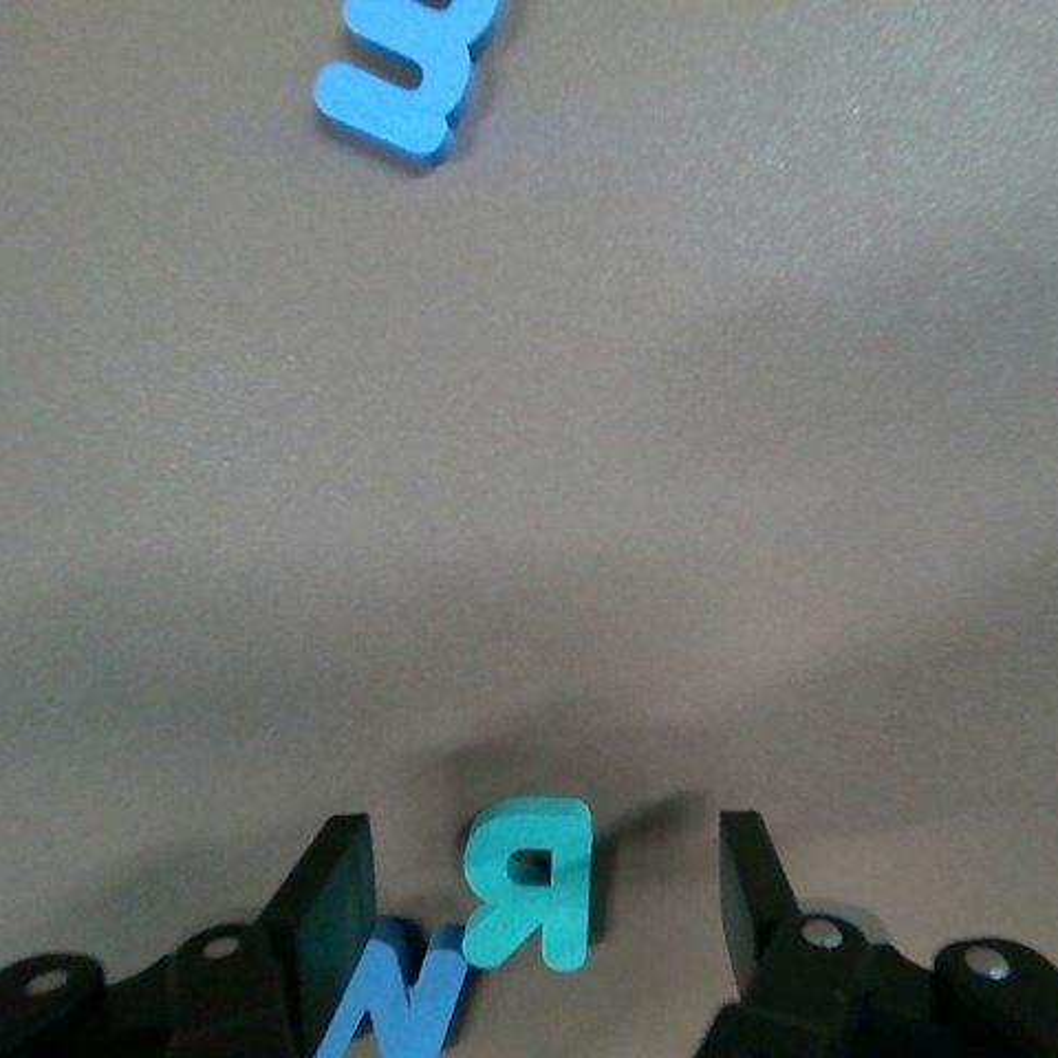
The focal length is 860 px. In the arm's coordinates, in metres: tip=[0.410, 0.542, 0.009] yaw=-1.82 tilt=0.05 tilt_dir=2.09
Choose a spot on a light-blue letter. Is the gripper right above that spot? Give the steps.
Light-blue letter: at (525, 898)
Spot straight below the gripper: (548, 831)
Offset right in the image ≈ -0.005 m
Offset up in the image ≈ -0.015 m
Image right, in the arm's axes = (cos(yaw), sin(yaw)) = (cos(-1.82), sin(-1.82)) = (-0.247, -0.969)
Image up, in the arm's axes = (-sin(yaw), cos(yaw)) = (0.969, -0.247)
Move = offset right · image right + offset up · image up = -0.005 · (-0.247, -0.969) + (-0.015) · (0.969, -0.247) = (-0.013, 0.009) m
Target = tip + move = (0.410, 0.542) + (-0.013, 0.009) = (0.397, 0.551) m
Distance to move = √((-0.013)² + 0.009²) = 0.016 m
Lined up (within 0.02 m)? 0.016 < 0.02, so yes
